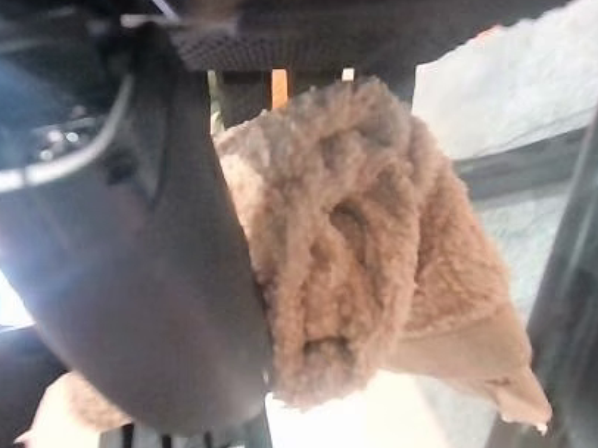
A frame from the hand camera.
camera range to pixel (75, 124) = 1.9 inches
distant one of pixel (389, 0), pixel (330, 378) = pixel (330, 378)
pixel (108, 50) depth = 1.9 inches
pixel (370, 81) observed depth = 2.8 inches
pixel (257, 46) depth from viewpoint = 2.4 inches
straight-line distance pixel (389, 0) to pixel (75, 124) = 1.6 inches
